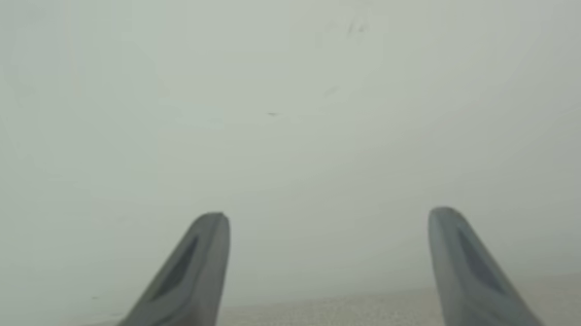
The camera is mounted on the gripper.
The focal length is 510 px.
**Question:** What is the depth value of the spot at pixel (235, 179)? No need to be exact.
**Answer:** 64 cm

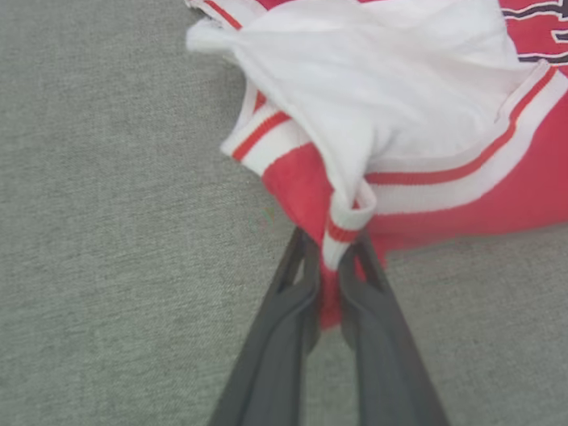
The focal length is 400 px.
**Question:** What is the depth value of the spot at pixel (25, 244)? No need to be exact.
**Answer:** 18 cm

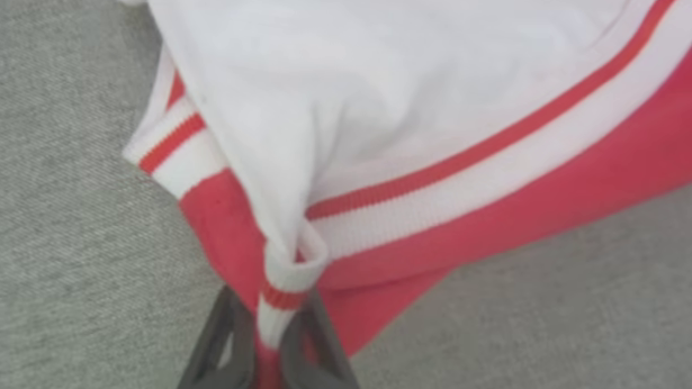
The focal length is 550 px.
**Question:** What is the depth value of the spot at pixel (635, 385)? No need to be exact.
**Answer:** 15 cm

